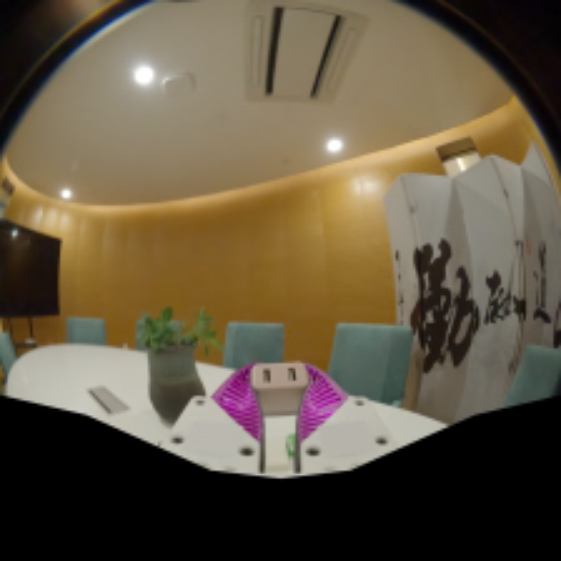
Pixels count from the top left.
In terms of distance from the camera, does the surface at <261, 249> exceed the surface at <334, 259>?
Answer:
yes
please estimate depth for the surface at <166, 216>
No need to be exact.
Answer:
approx. 3.0 m
Can you tell me whether the surface at <126, 304> or the surface at <206, 151> is closer to the camera?
Answer:
the surface at <206, 151>
Camera distance of the surface at <369, 361>? No need to be exact.
Answer:
approx. 1.0 m
Distance of the surface at <296, 189> from the lens? No need to be exact.
Answer:
approx. 2.7 m
